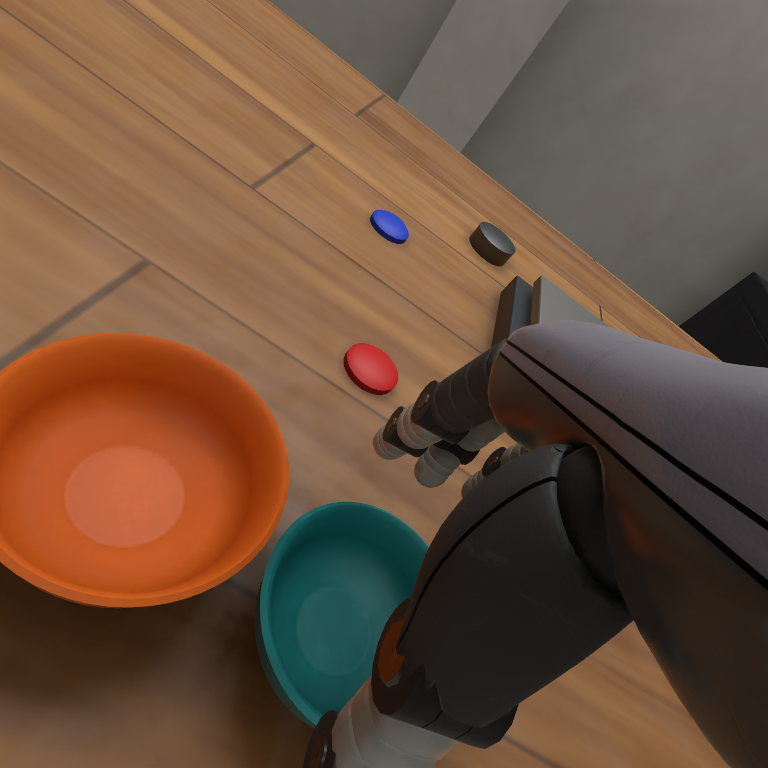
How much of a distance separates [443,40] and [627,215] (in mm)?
1201

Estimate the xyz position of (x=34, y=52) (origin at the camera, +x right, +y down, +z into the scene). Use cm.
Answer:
(-23.2, -22.0, 34.2)

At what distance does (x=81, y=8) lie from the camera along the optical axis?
0.405 meters

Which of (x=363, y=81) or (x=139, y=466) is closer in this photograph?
(x=139, y=466)

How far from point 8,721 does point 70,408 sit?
0.334 ft

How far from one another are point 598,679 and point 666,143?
257.2cm

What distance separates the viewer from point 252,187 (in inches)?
15.16

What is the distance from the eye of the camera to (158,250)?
29.6 centimetres

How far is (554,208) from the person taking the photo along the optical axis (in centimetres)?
253.8

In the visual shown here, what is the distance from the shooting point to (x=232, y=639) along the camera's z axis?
0.644ft

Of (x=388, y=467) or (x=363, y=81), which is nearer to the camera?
(x=388, y=467)

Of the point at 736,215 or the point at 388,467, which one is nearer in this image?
the point at 388,467

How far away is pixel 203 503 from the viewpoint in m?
0.211

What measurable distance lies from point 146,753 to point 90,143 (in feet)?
1.067

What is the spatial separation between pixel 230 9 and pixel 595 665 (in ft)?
2.289

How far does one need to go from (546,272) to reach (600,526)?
0.586 m

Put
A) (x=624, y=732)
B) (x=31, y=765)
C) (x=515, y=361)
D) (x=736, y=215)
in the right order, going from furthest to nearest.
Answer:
(x=736, y=215), (x=624, y=732), (x=31, y=765), (x=515, y=361)

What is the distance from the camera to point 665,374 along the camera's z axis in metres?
0.072

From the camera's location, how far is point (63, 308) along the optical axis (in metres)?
0.241

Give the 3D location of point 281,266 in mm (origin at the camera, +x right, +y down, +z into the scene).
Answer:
(-69, -79, 348)

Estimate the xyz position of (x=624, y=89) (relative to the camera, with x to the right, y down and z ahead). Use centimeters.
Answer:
(101.5, -124.3, 217.7)

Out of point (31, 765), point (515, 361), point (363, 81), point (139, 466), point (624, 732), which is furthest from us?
point (363, 81)

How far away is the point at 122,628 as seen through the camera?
180mm
